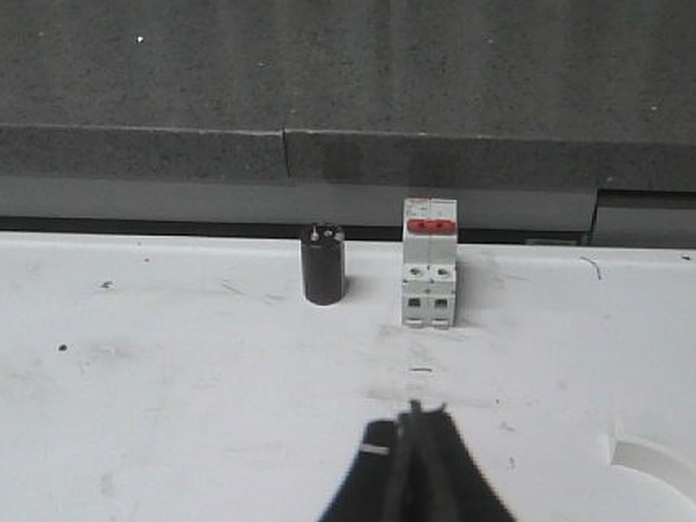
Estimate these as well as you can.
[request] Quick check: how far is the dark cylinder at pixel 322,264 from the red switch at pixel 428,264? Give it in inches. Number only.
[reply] 2.9
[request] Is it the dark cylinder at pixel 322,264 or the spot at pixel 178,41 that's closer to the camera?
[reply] dark cylinder at pixel 322,264
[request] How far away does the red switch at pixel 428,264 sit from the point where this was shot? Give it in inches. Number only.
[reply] 20.5
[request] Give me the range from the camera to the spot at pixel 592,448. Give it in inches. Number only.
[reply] 18.0
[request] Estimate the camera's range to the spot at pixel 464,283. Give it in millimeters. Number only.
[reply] 573
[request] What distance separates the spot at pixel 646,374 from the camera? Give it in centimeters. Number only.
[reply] 49.9
